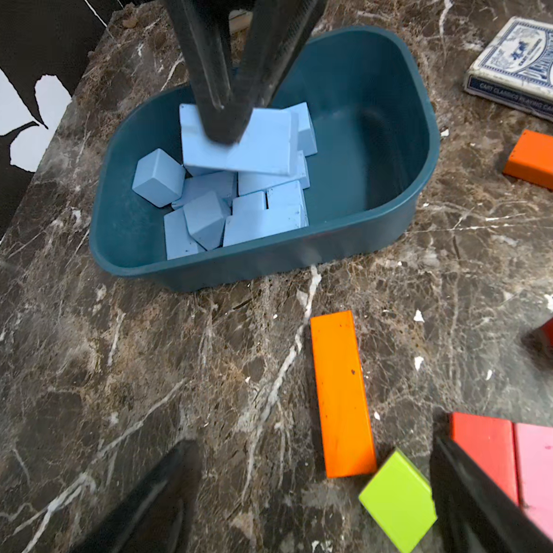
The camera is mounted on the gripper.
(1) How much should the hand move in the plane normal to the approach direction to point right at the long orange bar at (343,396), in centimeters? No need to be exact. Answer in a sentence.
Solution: To line the gripper up with the long orange bar at (343,396) in its own frame, it should move 2 centimetres right and 6 centimetres down.
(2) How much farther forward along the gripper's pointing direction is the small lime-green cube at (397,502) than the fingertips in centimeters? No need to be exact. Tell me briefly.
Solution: 3 centimetres ahead.
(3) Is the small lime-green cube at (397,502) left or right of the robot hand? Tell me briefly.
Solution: Right for the small lime-green cube at (397,502).
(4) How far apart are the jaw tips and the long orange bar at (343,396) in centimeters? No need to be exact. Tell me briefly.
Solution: 10 centimetres, roughly.
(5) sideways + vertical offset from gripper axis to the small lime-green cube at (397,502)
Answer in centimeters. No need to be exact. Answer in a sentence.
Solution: The gripper should go 4 centimetres right and 7 centimetres down.
